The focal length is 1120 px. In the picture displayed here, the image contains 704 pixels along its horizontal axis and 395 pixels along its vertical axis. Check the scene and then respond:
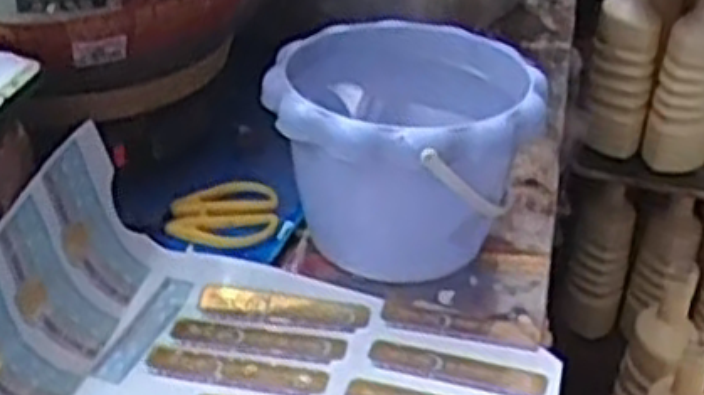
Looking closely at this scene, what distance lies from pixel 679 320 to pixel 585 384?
0.401 metres

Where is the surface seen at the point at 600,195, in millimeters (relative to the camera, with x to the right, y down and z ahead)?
(311, -2, 1395)

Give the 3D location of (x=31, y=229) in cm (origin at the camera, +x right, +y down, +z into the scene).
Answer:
(-15.7, 1.5, 56.1)

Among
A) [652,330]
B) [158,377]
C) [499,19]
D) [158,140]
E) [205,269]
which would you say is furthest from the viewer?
[652,330]

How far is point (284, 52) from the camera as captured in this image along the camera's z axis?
64.3 cm

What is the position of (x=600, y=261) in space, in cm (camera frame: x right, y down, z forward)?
(32.9, 8.4, 147.8)

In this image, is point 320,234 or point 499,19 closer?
point 320,234

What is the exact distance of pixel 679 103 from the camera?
133.6cm

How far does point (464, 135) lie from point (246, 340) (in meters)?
0.159

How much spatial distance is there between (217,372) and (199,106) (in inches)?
8.69

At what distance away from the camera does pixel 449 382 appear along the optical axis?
57.9 centimetres

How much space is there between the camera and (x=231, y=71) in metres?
0.765

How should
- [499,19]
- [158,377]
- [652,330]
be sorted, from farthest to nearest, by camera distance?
1. [652,330]
2. [499,19]
3. [158,377]

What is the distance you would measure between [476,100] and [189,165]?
7.47 inches

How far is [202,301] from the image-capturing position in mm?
623

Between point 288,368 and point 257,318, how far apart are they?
43 mm

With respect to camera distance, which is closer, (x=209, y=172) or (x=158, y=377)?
(x=158, y=377)

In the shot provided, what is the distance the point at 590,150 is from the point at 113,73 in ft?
2.780

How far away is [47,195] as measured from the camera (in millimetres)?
568

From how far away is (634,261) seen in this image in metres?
1.472

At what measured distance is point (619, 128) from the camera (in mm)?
1342

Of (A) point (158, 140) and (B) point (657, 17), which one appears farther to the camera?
(B) point (657, 17)

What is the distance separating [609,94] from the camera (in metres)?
1.321
